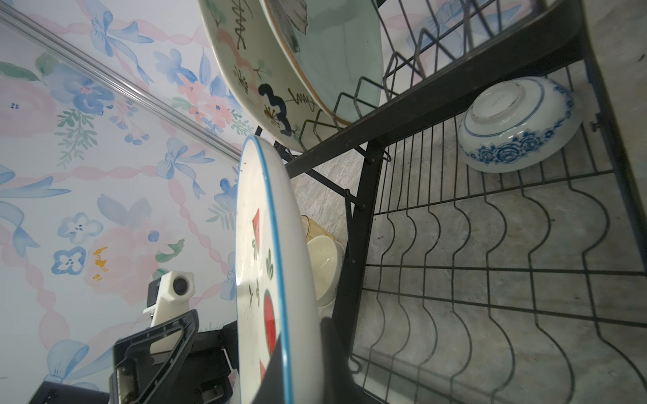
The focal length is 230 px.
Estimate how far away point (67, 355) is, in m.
0.479
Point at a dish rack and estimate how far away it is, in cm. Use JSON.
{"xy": [490, 303], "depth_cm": 25.5}
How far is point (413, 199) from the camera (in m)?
0.395
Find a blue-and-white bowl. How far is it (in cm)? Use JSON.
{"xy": [522, 120], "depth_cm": 24.0}
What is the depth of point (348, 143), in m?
0.179
